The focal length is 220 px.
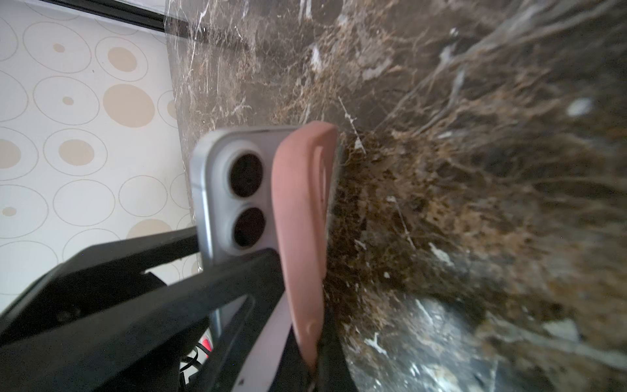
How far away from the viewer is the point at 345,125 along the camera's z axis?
0.393 ft

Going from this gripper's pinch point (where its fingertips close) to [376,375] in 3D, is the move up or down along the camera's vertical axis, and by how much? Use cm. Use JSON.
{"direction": "down", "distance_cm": 4.5}

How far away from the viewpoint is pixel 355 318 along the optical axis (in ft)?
0.43

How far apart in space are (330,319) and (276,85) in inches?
6.11

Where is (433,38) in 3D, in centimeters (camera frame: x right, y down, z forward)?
(4.4, -5.4, 8.1)

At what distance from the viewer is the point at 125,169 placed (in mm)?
569

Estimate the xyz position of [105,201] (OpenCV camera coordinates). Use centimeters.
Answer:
(-51.8, 1.6, 54.5)

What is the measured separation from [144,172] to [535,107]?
745 mm

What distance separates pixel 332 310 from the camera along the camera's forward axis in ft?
0.48

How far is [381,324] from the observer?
0.382 feet

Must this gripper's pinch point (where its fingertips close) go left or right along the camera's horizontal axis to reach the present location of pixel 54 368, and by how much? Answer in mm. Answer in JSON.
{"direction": "left", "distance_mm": 57}

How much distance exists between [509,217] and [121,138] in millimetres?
762

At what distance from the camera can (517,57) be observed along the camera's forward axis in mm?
64

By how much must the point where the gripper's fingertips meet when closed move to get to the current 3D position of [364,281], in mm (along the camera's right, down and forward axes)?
(29, -5, 28)

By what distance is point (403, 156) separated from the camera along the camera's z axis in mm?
95

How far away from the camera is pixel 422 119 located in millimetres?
87

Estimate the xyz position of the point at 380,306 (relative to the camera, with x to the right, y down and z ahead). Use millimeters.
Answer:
(35, 55, 115)

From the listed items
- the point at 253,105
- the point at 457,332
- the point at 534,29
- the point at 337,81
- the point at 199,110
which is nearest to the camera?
the point at 534,29

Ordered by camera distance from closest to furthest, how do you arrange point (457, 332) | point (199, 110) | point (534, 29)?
point (534, 29) < point (457, 332) < point (199, 110)

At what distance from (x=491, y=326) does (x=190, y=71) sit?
49.9 centimetres

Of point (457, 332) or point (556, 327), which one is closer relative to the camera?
point (556, 327)

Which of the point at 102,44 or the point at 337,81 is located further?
the point at 102,44

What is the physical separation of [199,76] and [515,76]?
16.06 inches

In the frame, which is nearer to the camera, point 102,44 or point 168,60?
point 102,44

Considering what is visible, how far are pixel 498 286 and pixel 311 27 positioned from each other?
0.494 feet

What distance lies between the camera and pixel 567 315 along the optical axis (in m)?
0.06

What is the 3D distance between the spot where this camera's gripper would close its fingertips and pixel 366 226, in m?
0.05
